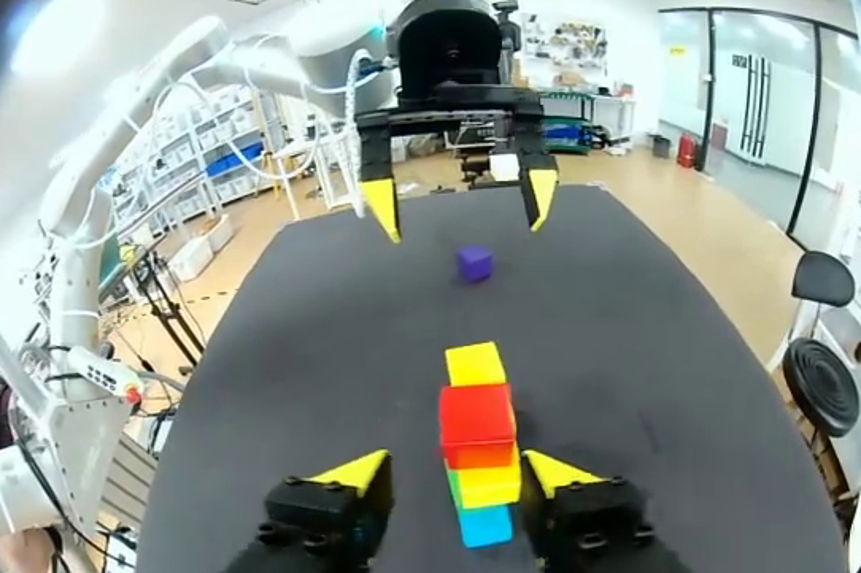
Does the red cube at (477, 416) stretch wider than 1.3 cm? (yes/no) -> Yes.
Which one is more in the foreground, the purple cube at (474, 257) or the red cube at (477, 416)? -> The red cube.
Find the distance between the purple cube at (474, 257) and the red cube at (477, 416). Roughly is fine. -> Around 28 cm.
